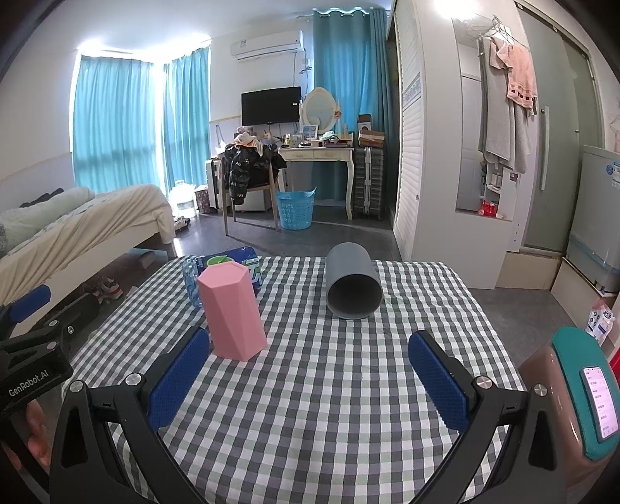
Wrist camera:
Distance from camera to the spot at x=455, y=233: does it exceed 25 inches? yes
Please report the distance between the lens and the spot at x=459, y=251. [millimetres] Its depth is about 1111 millimetres.
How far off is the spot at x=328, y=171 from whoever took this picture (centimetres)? The camera is 250.7 centimetres from the spot at x=328, y=171.
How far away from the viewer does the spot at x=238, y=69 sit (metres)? It's about 2.184 metres away.
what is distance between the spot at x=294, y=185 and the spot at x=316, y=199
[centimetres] ~30.6 centimetres
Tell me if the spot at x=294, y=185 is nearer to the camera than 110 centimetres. no
